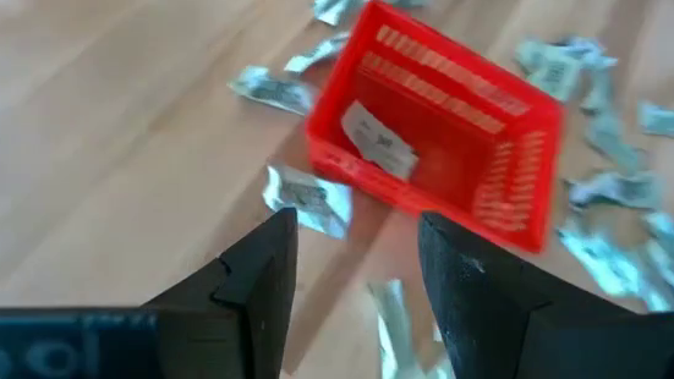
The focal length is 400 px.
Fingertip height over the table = 13.8 centimeters
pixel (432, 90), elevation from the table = 1.7 centimeters
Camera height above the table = 24.0 centimeters
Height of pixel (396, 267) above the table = 0.0 centimeters
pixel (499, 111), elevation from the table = 3.0 centimeters
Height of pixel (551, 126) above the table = 5.5 centimeters
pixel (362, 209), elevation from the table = 0.0 centimeters
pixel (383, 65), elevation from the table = 1.7 centimeters
